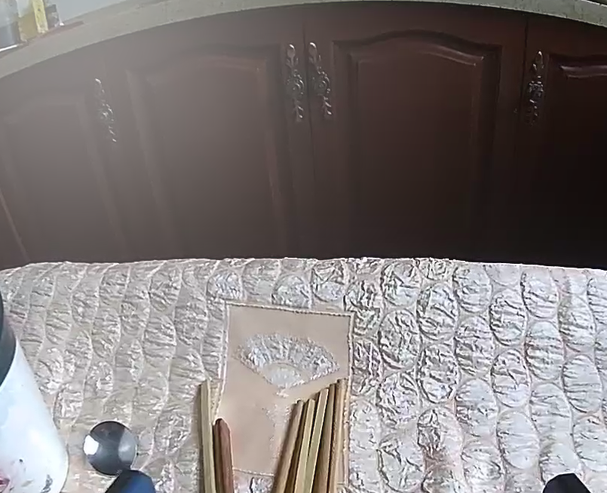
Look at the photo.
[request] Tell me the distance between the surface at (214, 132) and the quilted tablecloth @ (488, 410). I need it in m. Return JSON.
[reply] {"estimate_m": 0.780}
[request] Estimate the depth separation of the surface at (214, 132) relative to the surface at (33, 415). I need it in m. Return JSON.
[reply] {"estimate_m": 0.659}
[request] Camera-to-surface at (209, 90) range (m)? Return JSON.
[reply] {"estimate_m": 0.866}
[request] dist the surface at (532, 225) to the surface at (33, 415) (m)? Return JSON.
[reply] {"estimate_m": 0.971}
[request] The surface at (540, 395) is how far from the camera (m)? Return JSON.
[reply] {"estimate_m": 0.293}
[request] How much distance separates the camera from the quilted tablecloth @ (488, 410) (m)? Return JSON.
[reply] {"estimate_m": 0.294}
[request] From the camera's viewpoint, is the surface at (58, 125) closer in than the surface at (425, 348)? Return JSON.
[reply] {"estimate": false}
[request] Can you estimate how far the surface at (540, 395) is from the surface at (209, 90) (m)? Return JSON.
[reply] {"estimate_m": 0.794}
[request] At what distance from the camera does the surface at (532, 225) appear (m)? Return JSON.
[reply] {"estimate_m": 0.929}
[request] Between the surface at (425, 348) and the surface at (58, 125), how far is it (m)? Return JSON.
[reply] {"estimate_m": 0.949}
